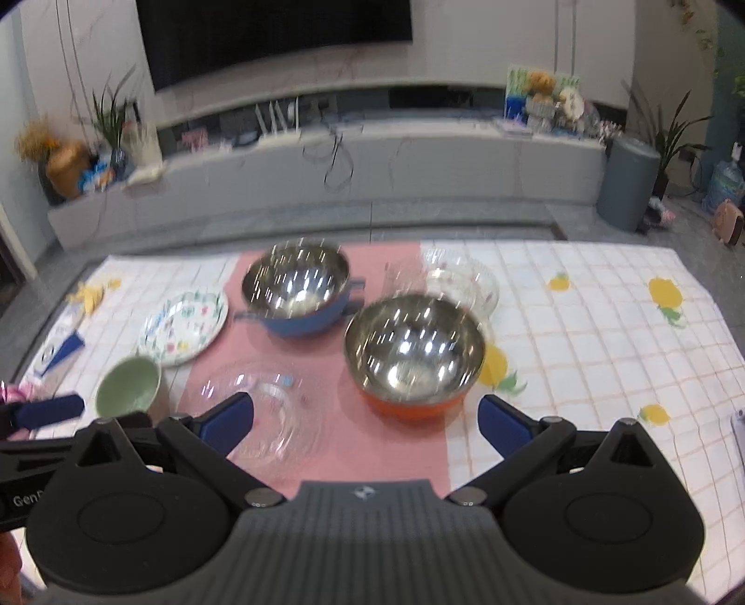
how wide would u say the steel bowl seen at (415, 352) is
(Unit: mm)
120
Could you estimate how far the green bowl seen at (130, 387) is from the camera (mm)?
341
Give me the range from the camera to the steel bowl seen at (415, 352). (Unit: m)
0.333
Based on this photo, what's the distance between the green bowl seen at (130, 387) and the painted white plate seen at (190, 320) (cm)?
13.8
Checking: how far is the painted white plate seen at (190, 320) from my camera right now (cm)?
44.9
